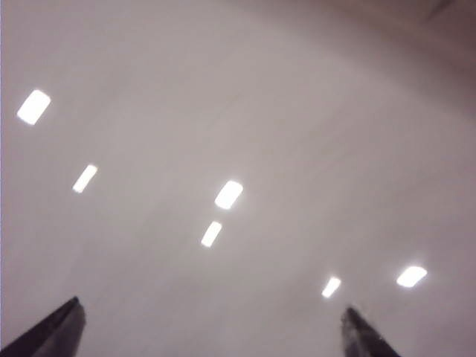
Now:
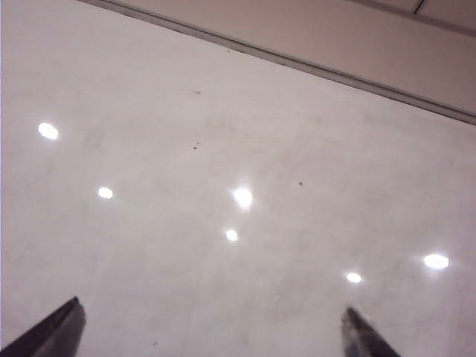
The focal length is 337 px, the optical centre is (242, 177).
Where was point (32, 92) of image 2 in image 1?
[32, 46]
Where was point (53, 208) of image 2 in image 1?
[46, 174]
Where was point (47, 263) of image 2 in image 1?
[35, 236]
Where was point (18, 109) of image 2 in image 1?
[15, 62]
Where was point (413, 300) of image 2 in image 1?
[433, 303]
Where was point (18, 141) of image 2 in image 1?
[11, 97]
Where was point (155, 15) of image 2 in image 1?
out of view
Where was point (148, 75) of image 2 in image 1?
[163, 42]
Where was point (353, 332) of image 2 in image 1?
on the gripper
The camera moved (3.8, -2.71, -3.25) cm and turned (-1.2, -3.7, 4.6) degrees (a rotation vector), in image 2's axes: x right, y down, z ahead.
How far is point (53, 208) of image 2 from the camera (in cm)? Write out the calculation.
In image 1: (46, 174)
Lens distortion: small
Corrected for the turn = (46, 174) rotated by (1.2, 3.7, -4.6) degrees = (74, 182)
Parallax in y = 182 - 208 = -26 px
Pixels from centre = 182 - 177 = 5 px
Depth = (focal length * move down - pixels from centre * move ahead) / parallax = (337 * (-2.71) - 5 * (-3.25)) / (-26) = (-913.27 - (-16.25)) / (-26) = -897.02 / (-26) = 34.5 cm
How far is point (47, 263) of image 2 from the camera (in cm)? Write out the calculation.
In image 1: (35, 236)
Lens distortion: small
Corrected for the turn = (35, 236) rotated by (1.2, 3.7, -4.6) degrees = (69, 242)
Parallax in x = 69 - 47 = 22 px
Pixels from centre = 69 - 242 = -173 px
Depth = (focal length * move right - pixels from centre * move ahead) / parallax = (337 * 3.8 - (-173) * (-3.25)) / 22 = (1280.6 - 562.25) / 22 = 718.35 / 22 = 32.7 cm
